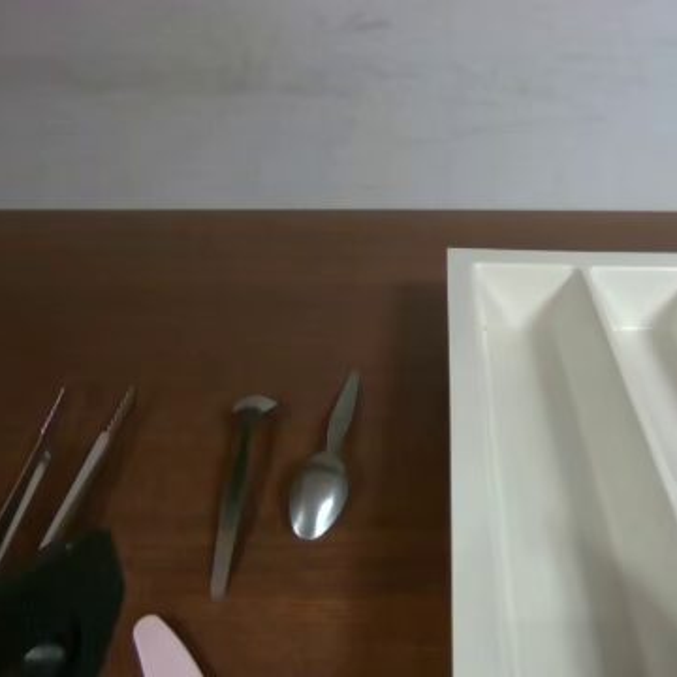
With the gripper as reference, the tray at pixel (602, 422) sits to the right.
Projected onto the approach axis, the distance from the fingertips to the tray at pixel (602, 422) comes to 0.21 meters.
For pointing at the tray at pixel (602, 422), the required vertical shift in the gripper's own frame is down.
